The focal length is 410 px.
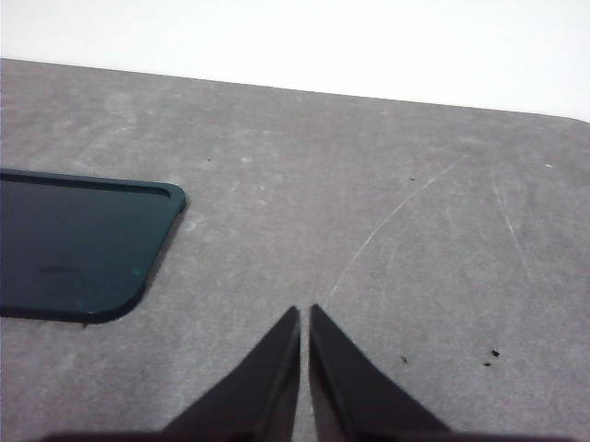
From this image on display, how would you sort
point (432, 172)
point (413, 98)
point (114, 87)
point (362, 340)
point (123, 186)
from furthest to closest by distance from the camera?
1. point (413, 98)
2. point (114, 87)
3. point (432, 172)
4. point (123, 186)
5. point (362, 340)

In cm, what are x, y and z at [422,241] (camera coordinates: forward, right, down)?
(36.2, 10.5, 1.9)

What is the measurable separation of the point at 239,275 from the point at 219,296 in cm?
2.4

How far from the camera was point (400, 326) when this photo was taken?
0.911 feet

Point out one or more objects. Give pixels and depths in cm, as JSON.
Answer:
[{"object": "dark tray", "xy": [74, 244], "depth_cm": 30.8}]

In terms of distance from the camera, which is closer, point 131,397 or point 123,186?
point 131,397

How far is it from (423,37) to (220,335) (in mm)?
555

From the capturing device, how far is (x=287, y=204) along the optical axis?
1.274ft

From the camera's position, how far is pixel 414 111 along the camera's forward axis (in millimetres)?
651

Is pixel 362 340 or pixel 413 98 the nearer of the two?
pixel 362 340

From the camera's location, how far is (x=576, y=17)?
23.82 inches

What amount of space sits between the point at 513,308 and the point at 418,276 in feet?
0.226

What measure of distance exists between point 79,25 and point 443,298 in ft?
2.116

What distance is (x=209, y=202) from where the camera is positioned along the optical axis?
1.244 ft

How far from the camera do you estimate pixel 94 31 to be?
2.065 ft

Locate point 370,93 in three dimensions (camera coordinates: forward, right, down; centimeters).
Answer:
(67.2, 10.9, -20.4)

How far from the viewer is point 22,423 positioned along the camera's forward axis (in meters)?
0.200

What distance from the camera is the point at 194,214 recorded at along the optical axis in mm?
361
